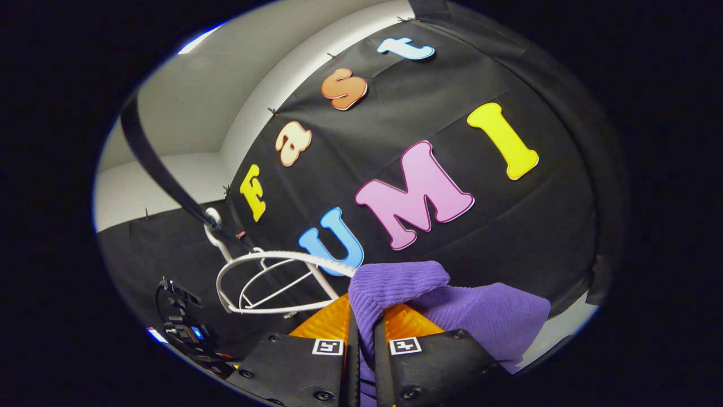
Q: The point at (x=351, y=216) closer than the point at (x=451, y=241)? True or false?
A: False.
Q: Estimate the distance between the camera and the point at (x=393, y=160). Report lengths in cm. Reply in plain English.
A: Measured from the camera, the point at (x=393, y=160) is 54 cm away.
Q: What's the depth to the point at (x=378, y=131) in cm? Reply in plain English.
A: The picture puts the point at (x=378, y=131) at a depth of 56 cm.
Q: Length of the straight line joining the point at (x=422, y=113) and the point at (x=351, y=216) in cm? Reply in plain English.
A: Going straight from the point at (x=422, y=113) to the point at (x=351, y=216) covers 47 cm.
